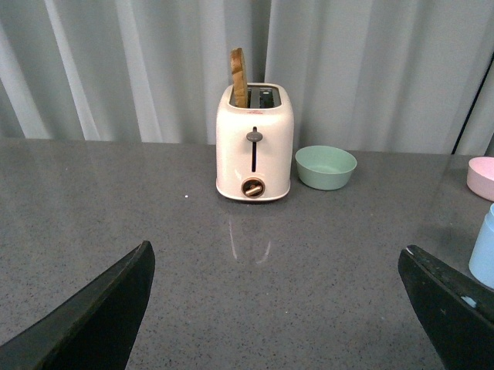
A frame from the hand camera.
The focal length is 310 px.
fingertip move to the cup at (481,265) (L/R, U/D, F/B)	Right by 304 mm, down by 222 mm, forward by 223 mm
